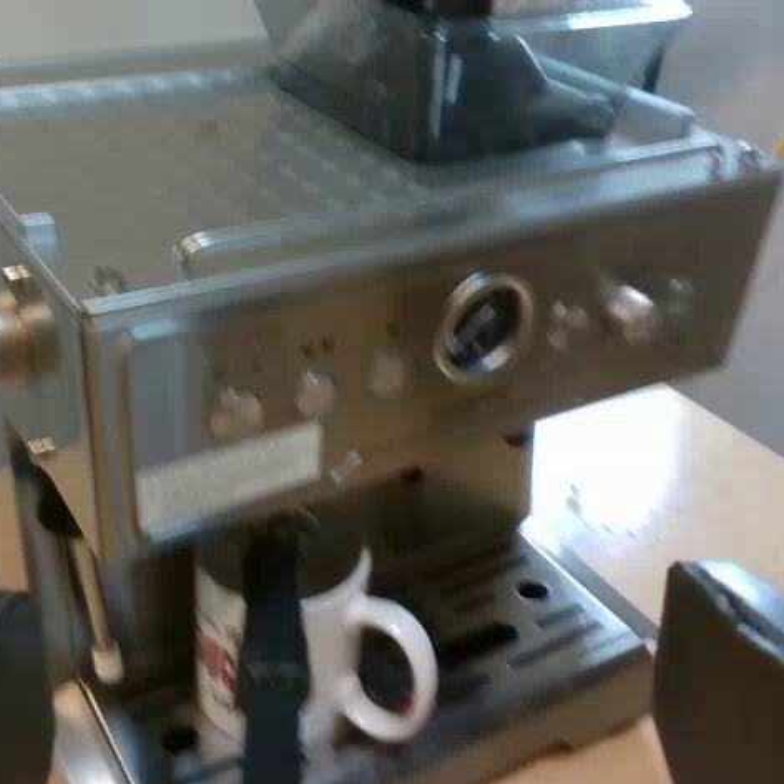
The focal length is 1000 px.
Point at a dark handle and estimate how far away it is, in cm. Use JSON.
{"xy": [269, 665], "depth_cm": 34.1}
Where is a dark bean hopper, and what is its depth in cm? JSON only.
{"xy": [474, 67], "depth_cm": 38.6}
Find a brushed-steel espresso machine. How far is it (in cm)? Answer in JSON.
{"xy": [274, 331], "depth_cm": 32.3}
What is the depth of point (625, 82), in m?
0.433
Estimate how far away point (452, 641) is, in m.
0.548
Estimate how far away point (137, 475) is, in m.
0.324
